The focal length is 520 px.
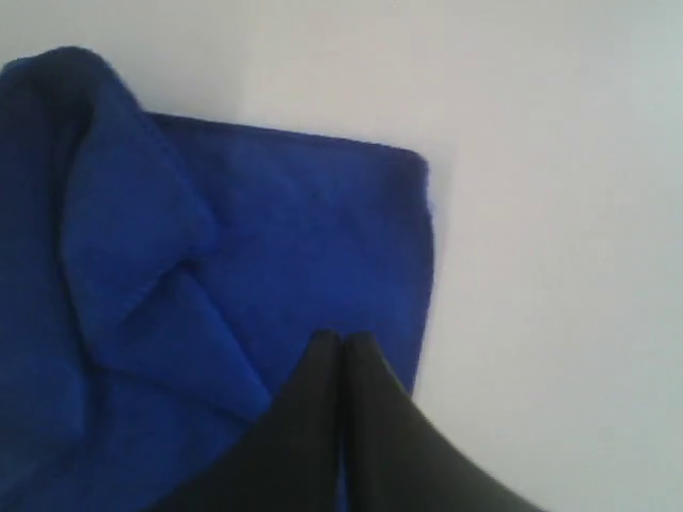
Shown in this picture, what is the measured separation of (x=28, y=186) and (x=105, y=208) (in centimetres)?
3.7

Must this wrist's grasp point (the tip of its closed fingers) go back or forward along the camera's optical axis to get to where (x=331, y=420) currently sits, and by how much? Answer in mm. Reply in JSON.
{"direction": "back", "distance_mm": 36}

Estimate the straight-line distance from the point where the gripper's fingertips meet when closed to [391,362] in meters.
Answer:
0.12

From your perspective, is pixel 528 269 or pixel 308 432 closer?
pixel 308 432

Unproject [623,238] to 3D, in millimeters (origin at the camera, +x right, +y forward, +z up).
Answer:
(127, 237, -2)

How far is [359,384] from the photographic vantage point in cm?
9.2

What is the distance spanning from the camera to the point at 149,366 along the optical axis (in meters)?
0.24

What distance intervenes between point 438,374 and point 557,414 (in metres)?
0.05

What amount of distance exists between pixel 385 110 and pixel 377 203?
0.04 meters

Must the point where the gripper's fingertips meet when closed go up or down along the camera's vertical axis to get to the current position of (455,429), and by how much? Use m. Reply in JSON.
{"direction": "down", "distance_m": 0.056}

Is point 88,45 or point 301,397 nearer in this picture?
point 301,397

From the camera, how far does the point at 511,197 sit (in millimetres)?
242

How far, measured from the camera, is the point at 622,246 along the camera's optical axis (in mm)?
237

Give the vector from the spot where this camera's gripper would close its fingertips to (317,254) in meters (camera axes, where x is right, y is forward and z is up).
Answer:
(-0.010, 0.124, 0.022)

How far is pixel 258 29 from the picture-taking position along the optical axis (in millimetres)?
255

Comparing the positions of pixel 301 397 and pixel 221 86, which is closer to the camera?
pixel 301 397

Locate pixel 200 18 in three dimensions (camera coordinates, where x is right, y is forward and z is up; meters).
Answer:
(-0.068, 0.257, 0.104)

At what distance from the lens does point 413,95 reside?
24.8 cm

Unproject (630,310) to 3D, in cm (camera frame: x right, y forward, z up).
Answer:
(12.8, 23.5, -3.5)

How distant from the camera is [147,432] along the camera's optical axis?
24.4cm

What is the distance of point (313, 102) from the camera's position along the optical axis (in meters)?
0.25

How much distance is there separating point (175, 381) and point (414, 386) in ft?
0.36

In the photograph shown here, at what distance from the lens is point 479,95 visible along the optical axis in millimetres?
246

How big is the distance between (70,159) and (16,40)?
72 millimetres

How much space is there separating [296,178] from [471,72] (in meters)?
0.10
